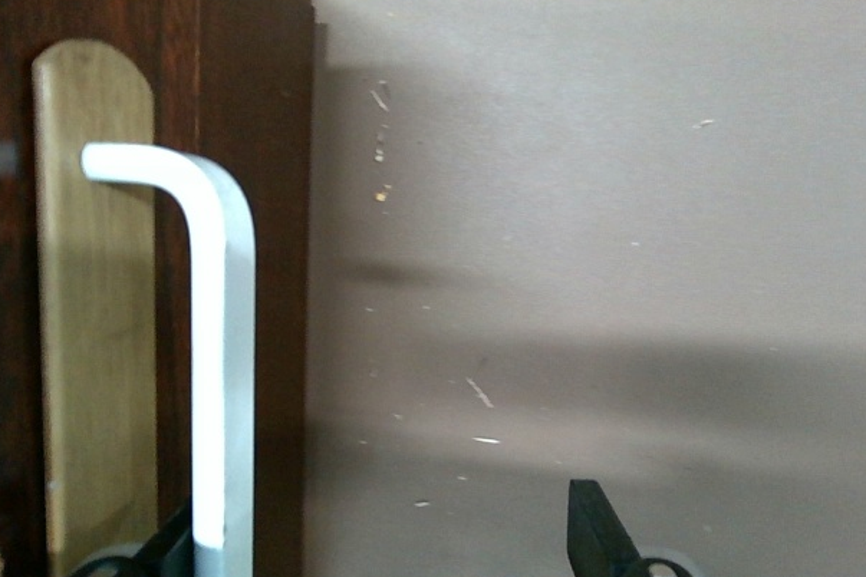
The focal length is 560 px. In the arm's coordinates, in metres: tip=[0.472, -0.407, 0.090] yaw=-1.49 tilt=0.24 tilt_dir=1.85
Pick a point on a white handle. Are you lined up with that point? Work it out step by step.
White handle: pixel (208, 194)
Where the gripper would land: (467, 388)
Error right in the image: about -0.026 m
Error up in the image: about 0.087 m
Image right, in the arm's axes = (cos(yaw), sin(yaw)) = (cos(-1.49), sin(-1.49)) = (0.081, -0.997)
Image up, in the arm's axes = (-sin(yaw), cos(yaw)) = (0.997, 0.081)
Move = error right * image right + error up * image up = -0.026 * (0.081, -0.997) + 0.087 * (0.997, 0.081) = (0.085, 0.033) m
New position = tip + move = (0.472, -0.407) + (0.085, 0.033) = (0.557, -0.374) m
Distance to move = sqrt(0.085^2 + 0.033^2) = 0.091 m
Lined up (within 0.02 m)? 0.091 >= 0.02, so no
